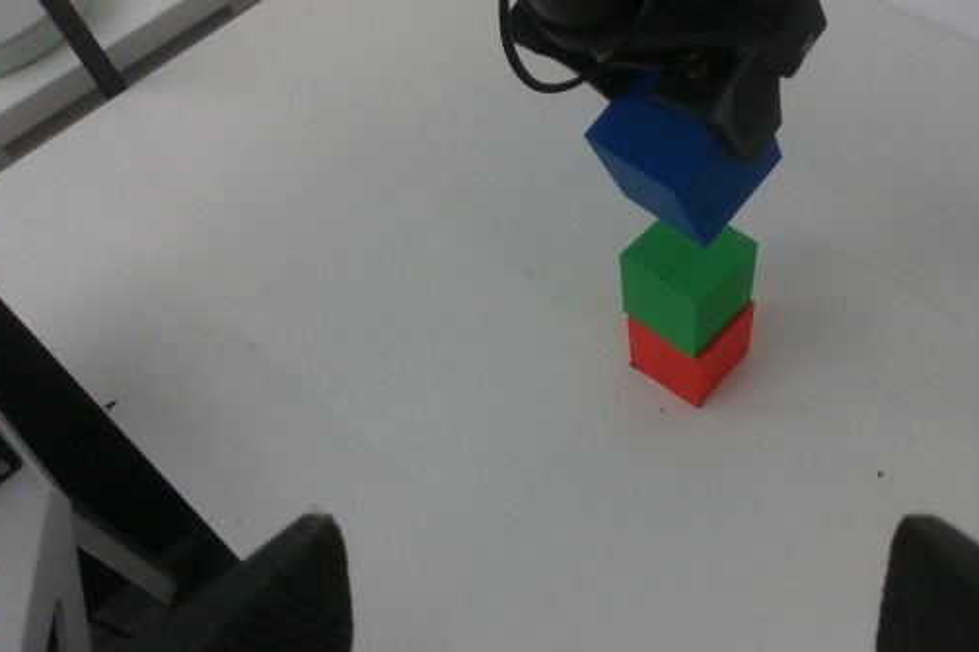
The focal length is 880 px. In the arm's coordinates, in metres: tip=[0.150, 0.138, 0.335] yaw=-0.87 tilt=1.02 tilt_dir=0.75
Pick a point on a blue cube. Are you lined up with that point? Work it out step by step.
Blue cube: at (684, 166)
Going straight down, the gripper lands: below the picture
Offset right in the picture ≈ 0.028 m
Offset up in the picture ≈ 0.196 m
Picture right, in the arm's axes = (cos(yaw), sin(yaw)) = (cos(-0.87), sin(-0.87)) = (0.645, -0.764)
Picture up, in the arm's axes = (-sin(yaw), cos(yaw)) = (0.764, 0.645)
Move = offset right × picture right + offset up × picture up = 0.028 × (0.645, -0.764) + 0.196 × (0.764, 0.645) = (0.168, 0.105) m
Goal = tip + move = (0.150, 0.138) + (0.168, 0.105) = (0.318, 0.243) m
Length of the move = √(0.168² + 0.105²) = 0.198 m
Lined up (within 0.02 m)? 0.198 ≥ 0.02, so no
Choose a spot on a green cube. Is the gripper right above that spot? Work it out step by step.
Green cube: at (686, 283)
Going straight down, the gripper lands: below the picture
Offset right in the picture ≈ 0.036 m
Offset up in the picture ≈ 0.242 m
Picture right, in the arm's axes = (cos(yaw), sin(yaw)) = (cos(-0.87), sin(-0.87)) = (0.645, -0.764)
Picture up, in the arm's axes = (-sin(yaw), cos(yaw)) = (0.764, 0.645)
Move = offset right × picture right + offset up × picture up = 0.036 × (0.645, -0.764) + 0.242 × (0.764, 0.645) = (0.208, 0.129) m
Goal = tip + move = (0.150, 0.138) + (0.208, 0.129) = (0.358, 0.267) m
Length of the move = √(0.208² + 0.129²) = 0.245 m
Lined up (within 0.02 m)? 0.245 ≥ 0.02, so no
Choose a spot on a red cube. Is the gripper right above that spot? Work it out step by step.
Red cube: at (689, 361)
Going straight down, the gripper lands: below the picture
Offset right in the picture ≈ 0.040 m
Offset up in the picture ≈ 0.236 m
Picture right, in the arm's axes = (cos(yaw), sin(yaw)) = (cos(-0.87), sin(-0.87)) = (0.645, -0.764)
Picture up, in the arm's axes = (-sin(yaw), cos(yaw)) = (0.764, 0.645)
Move = offset right × picture right + offset up × picture up = 0.040 × (0.645, -0.764) + 0.236 × (0.764, 0.645) = (0.206, 0.122) m
Goal = tip + move = (0.150, 0.138) + (0.206, 0.122) = (0.356, 0.260) m
Length of the move = √(0.206² + 0.122²) = 0.239 m
Lined up (within 0.02 m)? 0.239 ≥ 0.02, so no
